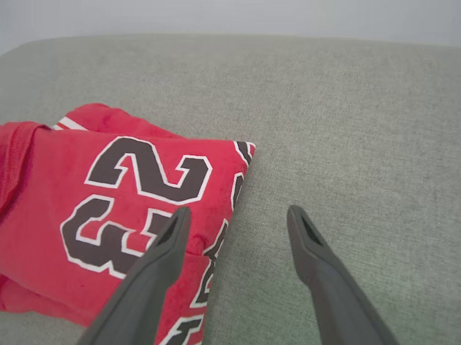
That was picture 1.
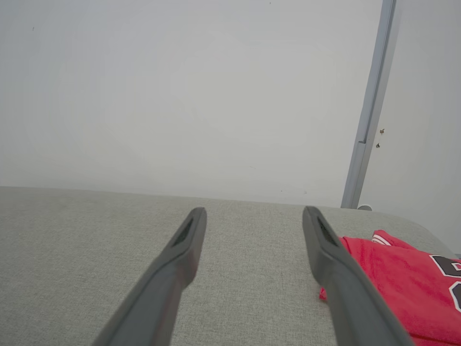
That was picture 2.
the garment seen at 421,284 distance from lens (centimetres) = 24.1
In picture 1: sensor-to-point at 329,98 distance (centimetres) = 21.5
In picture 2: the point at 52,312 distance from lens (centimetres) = 24.8
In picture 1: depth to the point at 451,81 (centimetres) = 20.9
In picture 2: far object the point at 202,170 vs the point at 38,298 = point at 202,170
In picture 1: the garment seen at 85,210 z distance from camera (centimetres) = 14.7
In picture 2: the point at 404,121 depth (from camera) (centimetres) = 54.5
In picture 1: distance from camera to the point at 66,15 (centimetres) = 59.4
